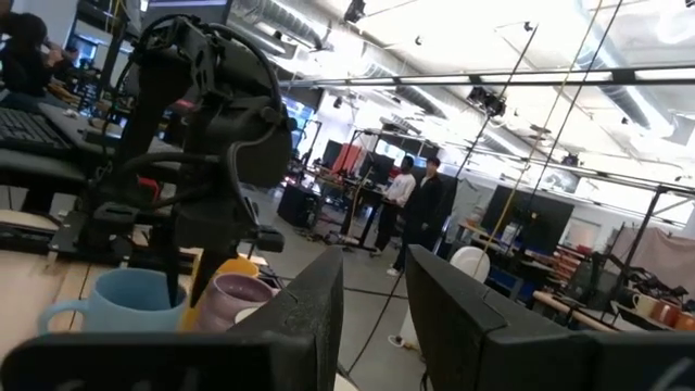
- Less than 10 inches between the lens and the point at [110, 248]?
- no
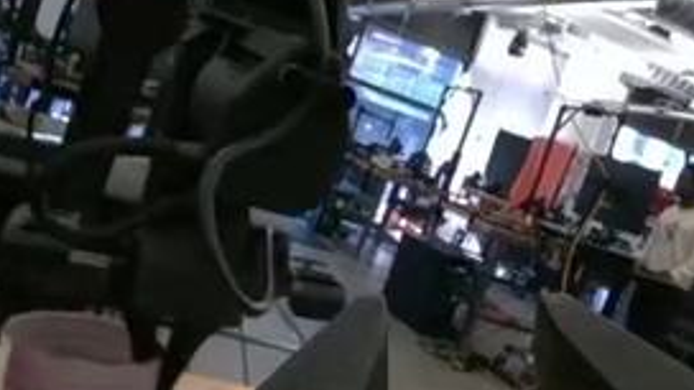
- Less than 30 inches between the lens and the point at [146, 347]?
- yes
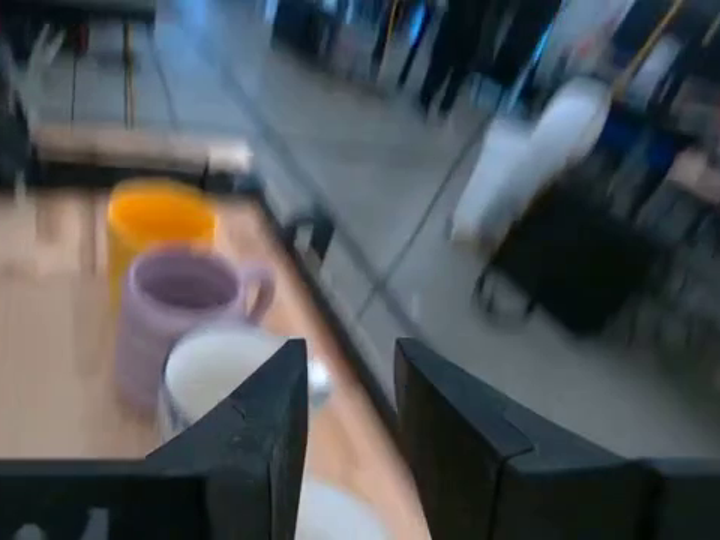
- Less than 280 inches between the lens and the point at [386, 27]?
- yes
